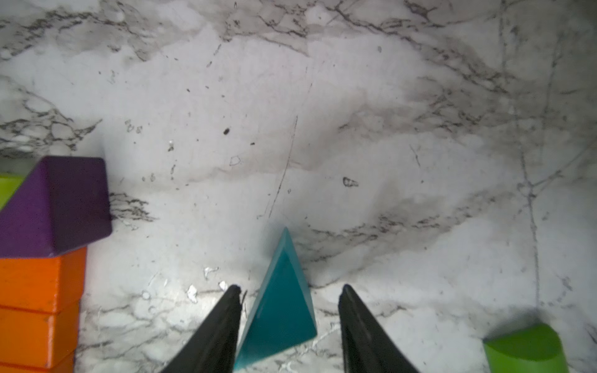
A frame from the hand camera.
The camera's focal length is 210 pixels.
<question>Viewing the camera frame correctly, on which side of the gripper is the lime-green stub near (527,351), right or left?</question>
<answer>Right</answer>
<question>Scanning the picture right to left like Arabic text, which would you reach first, the teal triangle near (280,321) or the lime-green stub near (527,351)?</question>
<answer>The lime-green stub</answer>
